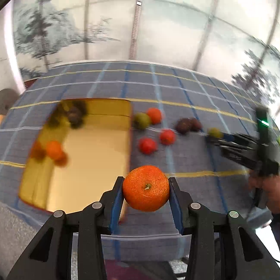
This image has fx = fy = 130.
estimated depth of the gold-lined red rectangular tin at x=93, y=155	244 mm.
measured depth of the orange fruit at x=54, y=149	208 mm.
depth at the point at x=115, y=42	809 mm.
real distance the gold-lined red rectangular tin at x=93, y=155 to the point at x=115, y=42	976 mm.
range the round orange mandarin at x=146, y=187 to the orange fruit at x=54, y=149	201 mm.
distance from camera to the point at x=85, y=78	433 mm.
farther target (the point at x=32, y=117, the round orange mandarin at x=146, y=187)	The point at x=32, y=117.
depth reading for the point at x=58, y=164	221 mm.
